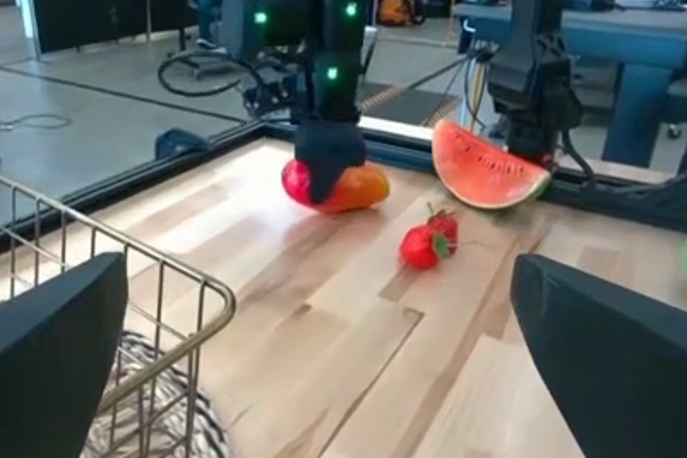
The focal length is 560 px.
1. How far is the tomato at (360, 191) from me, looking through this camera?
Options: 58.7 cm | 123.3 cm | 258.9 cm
58.7 cm
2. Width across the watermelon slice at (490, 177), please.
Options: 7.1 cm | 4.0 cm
7.1 cm
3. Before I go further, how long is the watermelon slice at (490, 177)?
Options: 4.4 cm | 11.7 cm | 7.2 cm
11.7 cm
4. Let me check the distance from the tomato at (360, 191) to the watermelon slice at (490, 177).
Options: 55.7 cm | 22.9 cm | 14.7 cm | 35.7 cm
14.7 cm
